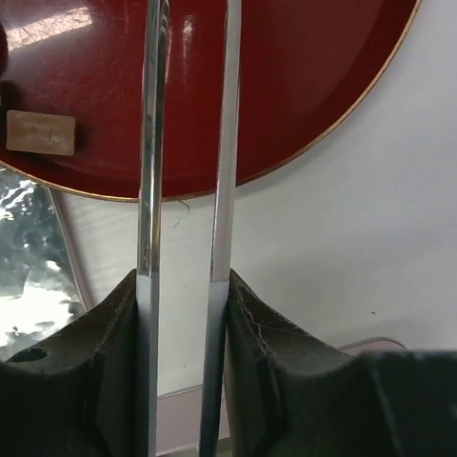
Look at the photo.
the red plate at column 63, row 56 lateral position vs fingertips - 0.07 metres left
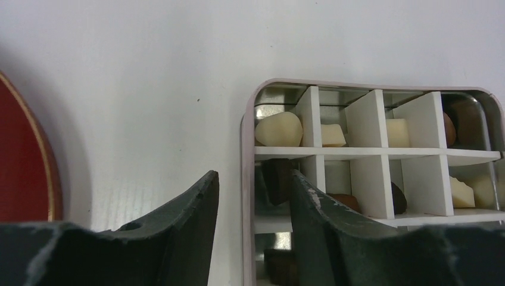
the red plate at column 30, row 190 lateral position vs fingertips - 0.15 metres left
